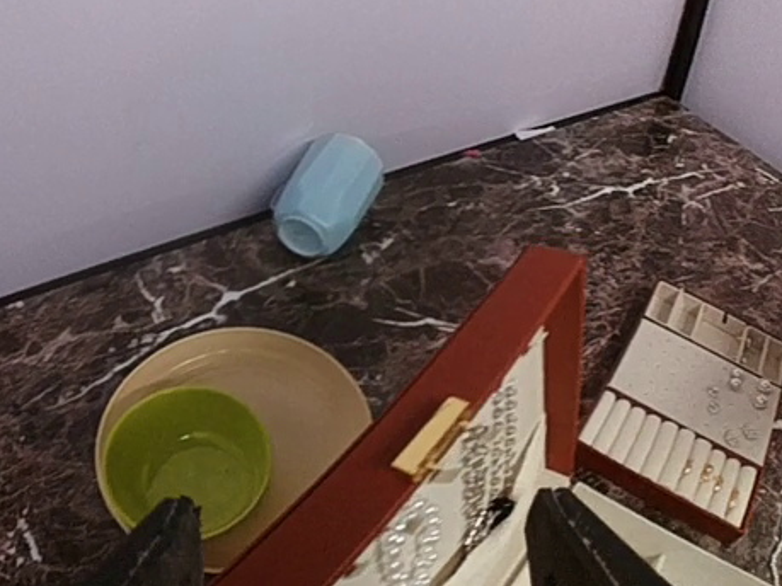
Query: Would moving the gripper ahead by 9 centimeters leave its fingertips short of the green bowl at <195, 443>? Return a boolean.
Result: true
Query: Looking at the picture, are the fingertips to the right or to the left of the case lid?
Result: right
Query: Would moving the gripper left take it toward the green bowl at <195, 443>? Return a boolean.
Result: true
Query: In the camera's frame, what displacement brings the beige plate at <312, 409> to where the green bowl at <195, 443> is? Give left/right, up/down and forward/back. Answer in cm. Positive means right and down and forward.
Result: (-8, 2, -4)
